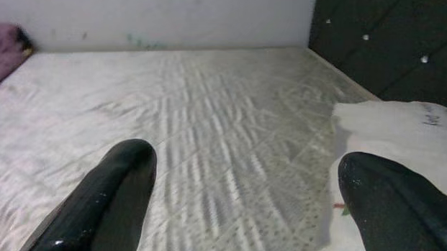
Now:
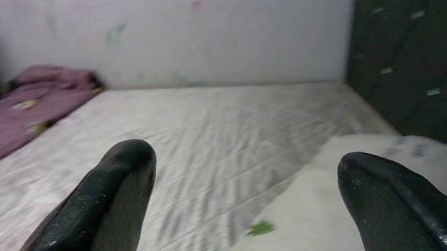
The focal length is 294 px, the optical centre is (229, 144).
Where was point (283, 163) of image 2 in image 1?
[293, 133]
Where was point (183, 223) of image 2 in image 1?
[225, 207]
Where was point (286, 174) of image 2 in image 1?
[301, 144]
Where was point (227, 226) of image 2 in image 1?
[273, 205]
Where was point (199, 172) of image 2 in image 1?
[211, 149]
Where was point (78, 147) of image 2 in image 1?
[38, 127]
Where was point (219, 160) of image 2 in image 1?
[227, 133]
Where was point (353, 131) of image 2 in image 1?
[338, 98]
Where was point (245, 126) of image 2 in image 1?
[233, 94]
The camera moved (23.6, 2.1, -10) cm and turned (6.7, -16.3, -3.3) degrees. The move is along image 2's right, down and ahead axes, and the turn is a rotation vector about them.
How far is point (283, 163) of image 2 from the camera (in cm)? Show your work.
Match in image 1: (293, 133)
Lens distortion: small
Without the rotation = (293, 133) rotated by (-6.7, 16.3, 3.3) degrees = (389, 175)
Parallax in x = 389 - 283 = 106 px
Pixels from centre = 389 - 229 = 160 px
Depth = (focal length * move right - pixels from centre * move ahead) / parallax = (294 * 23.6 - 160 * (-10)) / 106 = (6938.4 - (-1600)) / 106 = 8538.4 / 106 = 80.6 cm
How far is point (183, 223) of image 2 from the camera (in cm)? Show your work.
Match in image 1: (225, 207)
Lens distortion: small
Without the rotation = (225, 207) rotated by (-6.7, 16.3, 3.3) degrees = (307, 249)
Parallax in x = 307 - 183 = 124 px
Pixels from centre = 307 - 229 = 78 px
Depth = (focal length * move right - pixels from centre * move ahead) / parallax = (294 * 23.6 - 78 * (-10)) / 124 = (6938.4 - (-780)) / 124 = 7718.4 / 124 = 62.2 cm
